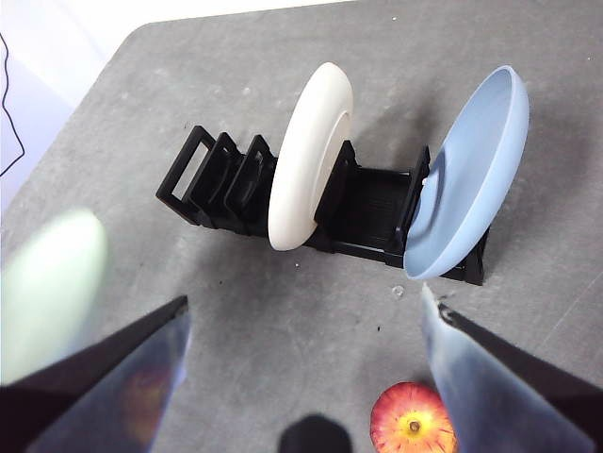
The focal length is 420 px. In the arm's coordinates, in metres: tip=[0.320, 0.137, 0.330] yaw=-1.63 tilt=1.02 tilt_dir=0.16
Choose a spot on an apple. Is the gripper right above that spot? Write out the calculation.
Apple: pixel (413, 428)
Going straight down, the gripper lands at: (416, 436)
Offset right in the image ≈ -0.002 m
Offset up in the image ≈ 0.005 m
Image right, in the arm's axes = (cos(yaw), sin(yaw)) = (cos(-1.63), sin(-1.63)) = (-0.059, -0.998)
Image up, in the arm's axes = (-sin(yaw), cos(yaw)) = (0.998, -0.059)
Move = offset right × image right + offset up × image up = -0.002 × (-0.059, -0.998) + 0.005 × (0.998, -0.059) = (0.005, 0.002) m
Goal = tip + move = (0.320, 0.137) + (0.005, 0.002) = (0.325, 0.139) m
Length of the move = √(0.005² + 0.002²) = 0.005 m
Lined up (within 0.02 m)? 0.005 < 0.02, so yes
